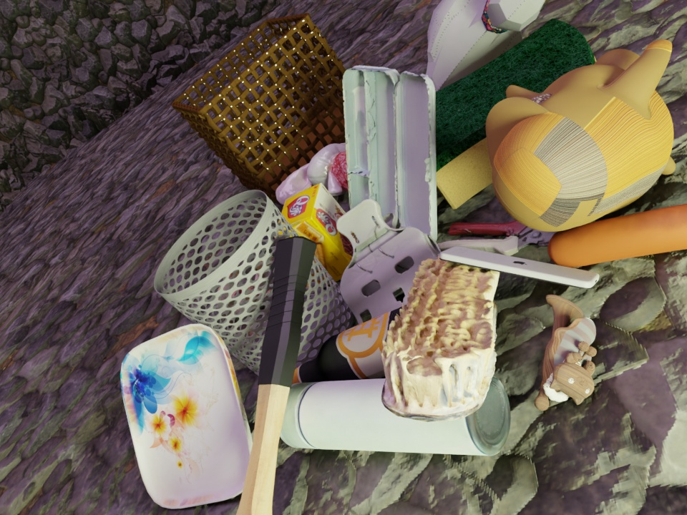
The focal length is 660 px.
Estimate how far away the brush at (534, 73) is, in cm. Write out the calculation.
Edge pixels: (573, 26), (437, 184)
Actual span across the line of sight ≈ 27.2 cm
Span in pixels = √((573 - 437)² + (184 - 26)²) = 208 px
Distance from the camera = focal length × actual span / span in pixels = 660 × 27.2 / 208 = 86.3 cm
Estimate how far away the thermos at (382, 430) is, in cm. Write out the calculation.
Edge pixels: (283, 417), (511, 417)
Actual span across the line of sight ≈ 20.7 cm
Span in pixels = 511 - 283 = 228 px
Distance from the camera = focal length × actual span / span in pixels = 660 × 20.7 / 228 = 59.9 cm
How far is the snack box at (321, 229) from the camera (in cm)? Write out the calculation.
Edge pixels: (289, 197), (346, 268)
Actual span across the line of sight ≈ 12.0 cm
Span in pixels = √((346 - 289)² + (268 - 197)²) = 91 px
Distance from the camera = focal length × actual span / span in pixels = 660 × 12.0 / 91 = 87.0 cm
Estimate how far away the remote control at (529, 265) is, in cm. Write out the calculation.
Edge pixels: (442, 251), (596, 282)
Actual span across the line of sight ≈ 14.9 cm
Span in pixels = √((596 - 442)² + (282 - 251)²) = 157 px
Distance from the camera = focal length × actual span / span in pixels = 660 × 14.9 / 157 = 62.6 cm
